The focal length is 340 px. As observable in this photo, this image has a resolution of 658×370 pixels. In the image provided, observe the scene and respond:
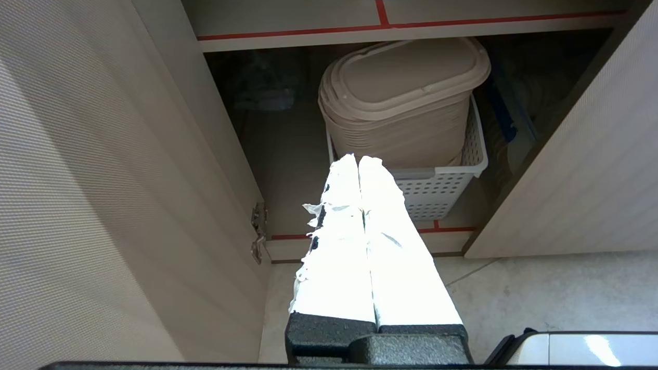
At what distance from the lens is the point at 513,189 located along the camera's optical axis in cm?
47.5

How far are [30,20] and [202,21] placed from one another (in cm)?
24.3

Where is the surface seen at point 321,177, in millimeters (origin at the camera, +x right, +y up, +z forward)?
(-18, 17, 790)

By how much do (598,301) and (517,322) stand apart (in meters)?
0.18

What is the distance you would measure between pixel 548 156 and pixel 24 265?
499mm

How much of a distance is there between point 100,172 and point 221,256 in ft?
0.78

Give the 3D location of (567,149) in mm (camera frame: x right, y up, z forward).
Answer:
(283, 42, 399)

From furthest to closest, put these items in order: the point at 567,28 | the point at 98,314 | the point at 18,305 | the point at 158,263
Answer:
the point at 567,28
the point at 158,263
the point at 98,314
the point at 18,305

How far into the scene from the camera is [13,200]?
0.615 ft

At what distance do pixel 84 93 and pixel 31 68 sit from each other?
3.6 cm

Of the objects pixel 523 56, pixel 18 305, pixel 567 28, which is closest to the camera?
pixel 18 305

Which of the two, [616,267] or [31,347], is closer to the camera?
[31,347]

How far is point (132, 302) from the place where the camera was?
0.28 m

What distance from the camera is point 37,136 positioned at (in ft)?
0.66

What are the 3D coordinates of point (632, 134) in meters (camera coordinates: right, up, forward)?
(0.340, 0.057, 0.378)

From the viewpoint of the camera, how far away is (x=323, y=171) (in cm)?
80.0

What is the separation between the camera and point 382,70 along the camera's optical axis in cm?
48.8

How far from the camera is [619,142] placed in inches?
15.35

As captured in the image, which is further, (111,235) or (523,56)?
(523,56)

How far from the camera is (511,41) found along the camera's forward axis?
0.66 m

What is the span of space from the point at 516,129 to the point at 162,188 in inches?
22.23

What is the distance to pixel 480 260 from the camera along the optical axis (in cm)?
74.8

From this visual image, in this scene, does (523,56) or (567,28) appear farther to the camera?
(523,56)
